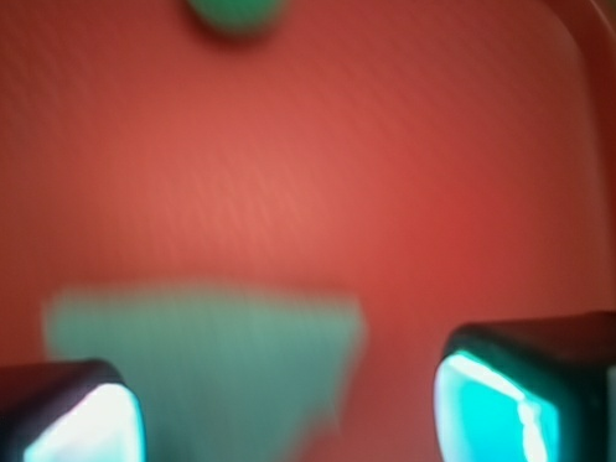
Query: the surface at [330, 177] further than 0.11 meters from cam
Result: yes
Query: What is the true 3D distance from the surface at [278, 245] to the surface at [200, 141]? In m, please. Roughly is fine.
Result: approximately 0.05 meters
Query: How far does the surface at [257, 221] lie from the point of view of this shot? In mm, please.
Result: approximately 156 millimeters
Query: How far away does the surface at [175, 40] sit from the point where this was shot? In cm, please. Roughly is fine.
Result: approximately 15 centimeters
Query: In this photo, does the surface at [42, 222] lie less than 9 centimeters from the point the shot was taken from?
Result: no
